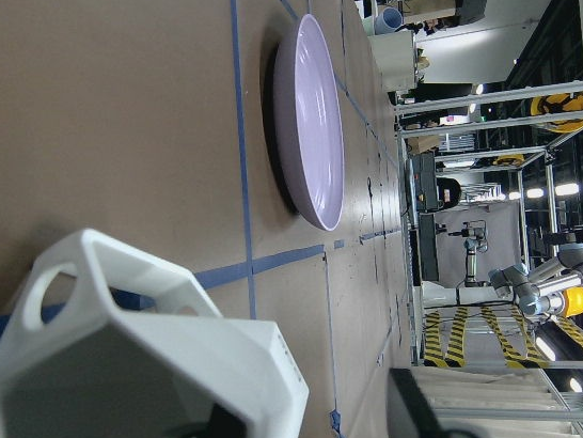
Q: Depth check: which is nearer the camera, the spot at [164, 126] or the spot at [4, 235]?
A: the spot at [4, 235]
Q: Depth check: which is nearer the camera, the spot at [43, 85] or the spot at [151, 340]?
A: the spot at [151, 340]
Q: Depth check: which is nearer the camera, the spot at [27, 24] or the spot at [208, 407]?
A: the spot at [208, 407]
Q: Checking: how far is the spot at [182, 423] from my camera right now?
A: 12.8 centimetres
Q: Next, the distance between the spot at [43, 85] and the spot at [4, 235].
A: 5.2 centimetres
